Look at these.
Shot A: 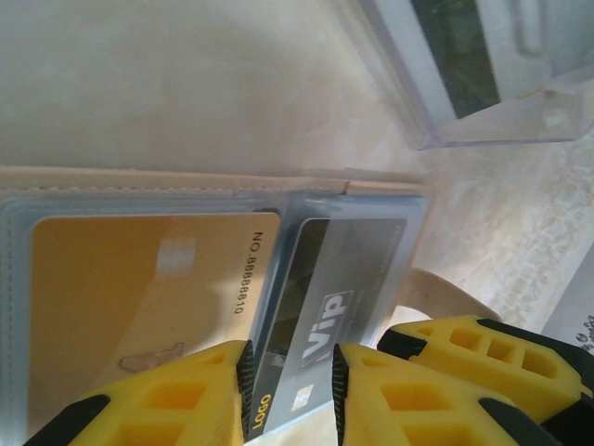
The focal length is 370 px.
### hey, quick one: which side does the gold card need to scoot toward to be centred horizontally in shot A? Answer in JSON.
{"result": "right"}

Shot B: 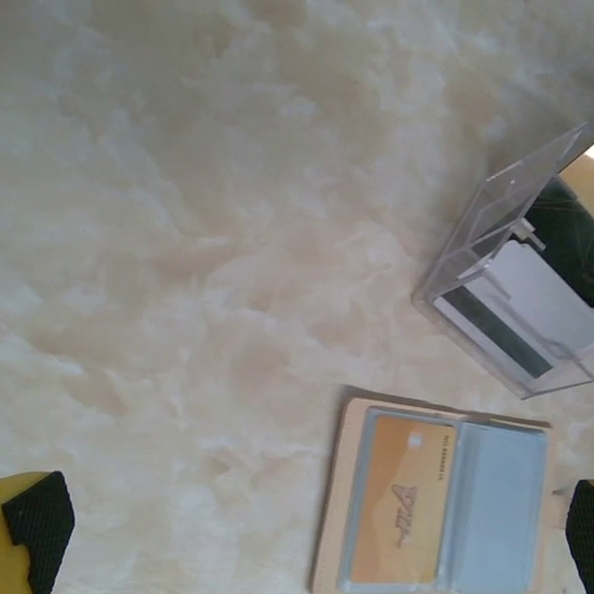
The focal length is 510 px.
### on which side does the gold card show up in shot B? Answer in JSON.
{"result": "right"}

